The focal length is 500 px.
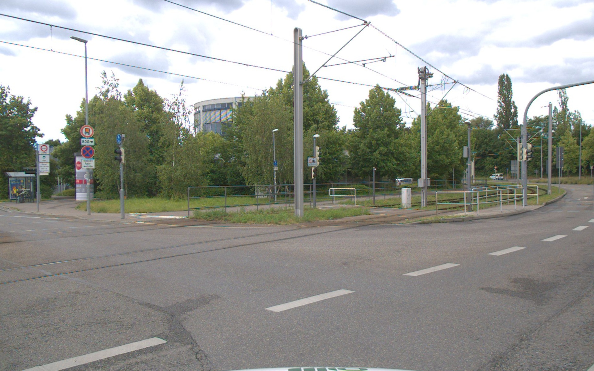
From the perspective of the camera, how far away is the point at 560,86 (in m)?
25.5

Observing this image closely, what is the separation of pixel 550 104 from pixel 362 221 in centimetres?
2793

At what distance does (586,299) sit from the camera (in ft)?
21.4

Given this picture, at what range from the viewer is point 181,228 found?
1770 centimetres

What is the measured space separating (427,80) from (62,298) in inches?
1078

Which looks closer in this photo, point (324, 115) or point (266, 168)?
point (266, 168)

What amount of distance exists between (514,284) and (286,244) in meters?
6.20

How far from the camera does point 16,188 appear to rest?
4877cm

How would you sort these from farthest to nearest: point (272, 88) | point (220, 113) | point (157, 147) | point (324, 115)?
point (220, 113) > point (157, 147) > point (272, 88) > point (324, 115)

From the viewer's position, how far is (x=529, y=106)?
2634 centimetres

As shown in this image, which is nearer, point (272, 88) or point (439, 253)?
point (439, 253)

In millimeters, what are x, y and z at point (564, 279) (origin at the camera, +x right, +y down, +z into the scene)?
(4040, 1429, 7694)

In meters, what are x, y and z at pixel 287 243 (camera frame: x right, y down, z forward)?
(-0.35, 1.48, 12.66)

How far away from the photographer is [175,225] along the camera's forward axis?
19045mm

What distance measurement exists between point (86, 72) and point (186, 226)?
10.4 metres

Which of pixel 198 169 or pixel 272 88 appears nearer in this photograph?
pixel 198 169

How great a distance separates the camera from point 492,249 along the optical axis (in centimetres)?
1092

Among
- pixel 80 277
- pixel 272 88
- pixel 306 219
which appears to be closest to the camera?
pixel 80 277

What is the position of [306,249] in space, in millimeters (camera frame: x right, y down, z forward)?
(110, 1472, 11517)

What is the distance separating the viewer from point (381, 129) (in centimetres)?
5160

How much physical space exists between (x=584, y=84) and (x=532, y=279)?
2114 cm

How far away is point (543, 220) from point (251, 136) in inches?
901

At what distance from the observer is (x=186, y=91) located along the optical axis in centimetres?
3577
